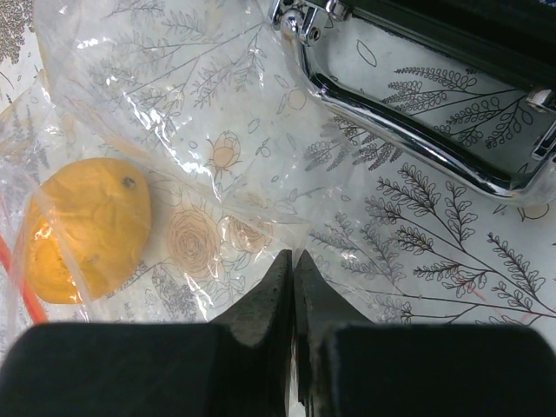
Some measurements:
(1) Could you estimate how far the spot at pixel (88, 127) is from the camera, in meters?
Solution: 0.243
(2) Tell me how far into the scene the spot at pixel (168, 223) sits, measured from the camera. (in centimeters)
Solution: 21.8
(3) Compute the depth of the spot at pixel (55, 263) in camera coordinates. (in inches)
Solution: 7.4
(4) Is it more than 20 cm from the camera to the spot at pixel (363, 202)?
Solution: no
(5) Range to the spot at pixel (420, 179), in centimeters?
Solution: 14.3
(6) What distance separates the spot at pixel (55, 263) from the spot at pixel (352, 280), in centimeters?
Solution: 14.3
